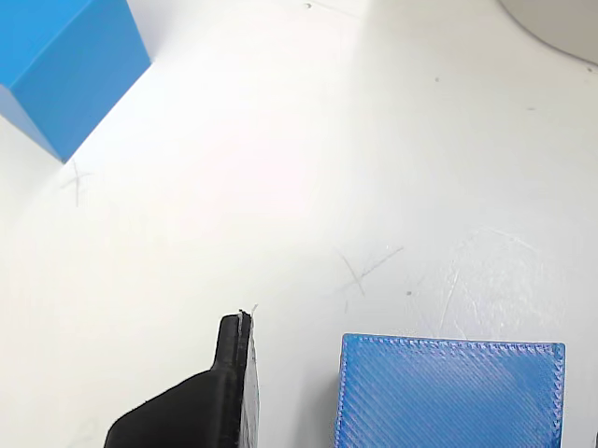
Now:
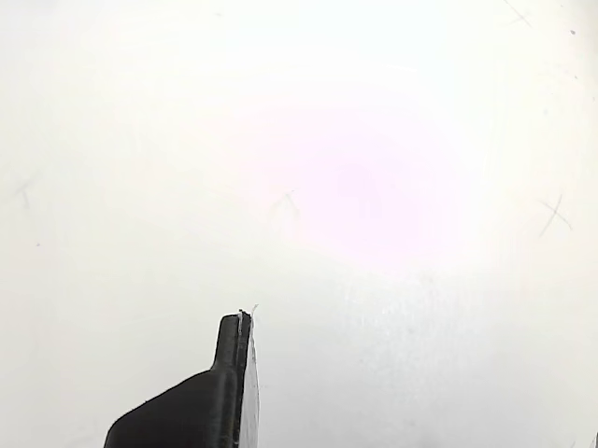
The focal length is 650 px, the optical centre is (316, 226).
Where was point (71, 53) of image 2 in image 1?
[19, 329]
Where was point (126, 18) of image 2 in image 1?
[98, 288]
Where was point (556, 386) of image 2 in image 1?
out of view
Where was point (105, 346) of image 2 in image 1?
out of view
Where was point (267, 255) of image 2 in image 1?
out of view
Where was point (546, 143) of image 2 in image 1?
out of view
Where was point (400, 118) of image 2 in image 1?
out of view
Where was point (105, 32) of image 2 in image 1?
[66, 306]
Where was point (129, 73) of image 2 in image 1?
[89, 398]
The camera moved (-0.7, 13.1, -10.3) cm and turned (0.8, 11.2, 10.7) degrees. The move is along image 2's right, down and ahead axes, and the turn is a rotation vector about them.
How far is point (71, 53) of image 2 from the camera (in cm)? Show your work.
Match in image 1: (19, 329)
Lens distortion: too large to triangulate
Depth ≈ 25.8 cm
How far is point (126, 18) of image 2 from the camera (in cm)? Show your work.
Match in image 1: (98, 288)
Lens distortion: too large to triangulate
Depth ≈ 26.7 cm
